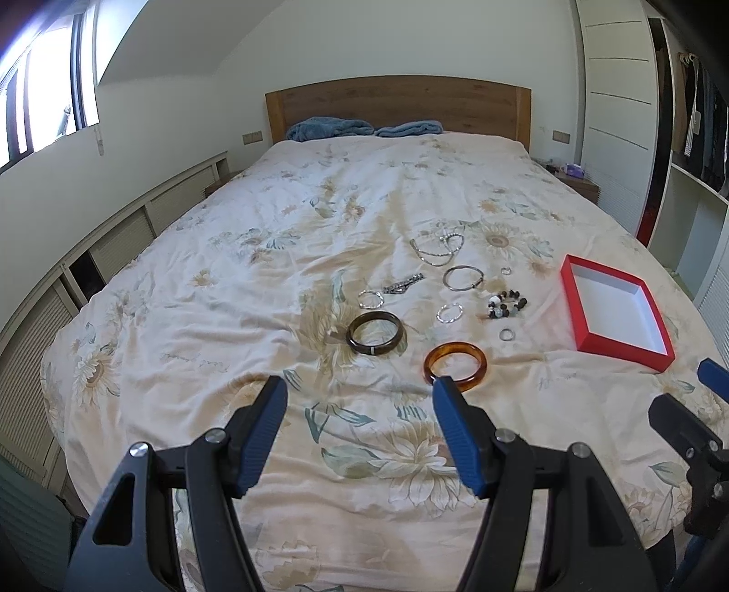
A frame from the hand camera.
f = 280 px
Which lies at the greater depth: the point at (459, 507) or the point at (279, 222)?
point at (279, 222)
Depth to the point at (487, 249), please. (in centimeters) Just the number.
49.6
Give the 3D distance separating the point at (506, 392) and the point at (459, 507). (in centimeters) Just the number.
14.1
Tell me: the point at (428, 126) or the point at (480, 445), which is nearer the camera?
point at (480, 445)
